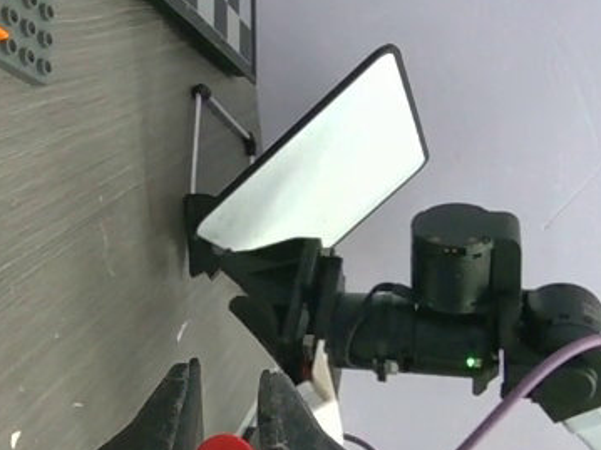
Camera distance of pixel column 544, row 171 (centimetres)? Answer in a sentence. Pixel column 544, row 171 sits 81.1 cm from the camera.
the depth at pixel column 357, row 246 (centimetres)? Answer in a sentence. From where the picture was taken, pixel column 357, row 246 is about 88.3 cm away.
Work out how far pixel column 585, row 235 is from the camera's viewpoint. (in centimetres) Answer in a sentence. The camera sees pixel column 585, row 235 at a depth of 81.8 cm.
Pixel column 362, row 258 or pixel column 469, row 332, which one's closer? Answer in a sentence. Comparing how far pixel column 469, row 332 and pixel column 362, row 258 are from the camera, the nearer is pixel column 469, row 332.
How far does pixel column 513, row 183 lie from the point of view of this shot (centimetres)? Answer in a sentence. The distance from the camera to pixel column 513, row 183 comes out to 82.1 cm.
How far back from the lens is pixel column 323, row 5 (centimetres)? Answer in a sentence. Along the camera's viewing axis, pixel column 323, row 5 is 81.6 cm out.
